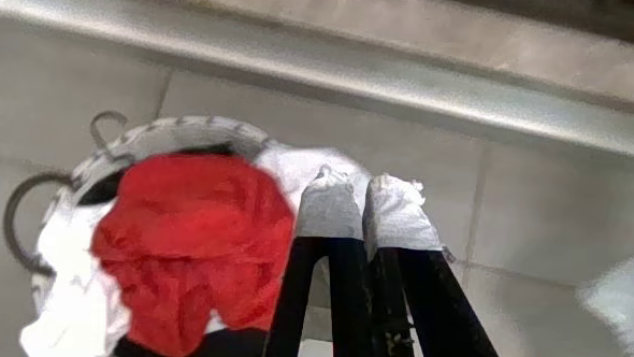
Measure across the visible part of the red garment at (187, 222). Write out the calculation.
True span ≈ 21.0 cm
Endpoints: (165, 156), (221, 319)
Apparent span = √((221 − 165)² + (319 − 156)²) = 172 px
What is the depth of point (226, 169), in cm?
83.6
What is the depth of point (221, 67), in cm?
123.5
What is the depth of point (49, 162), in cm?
122.7
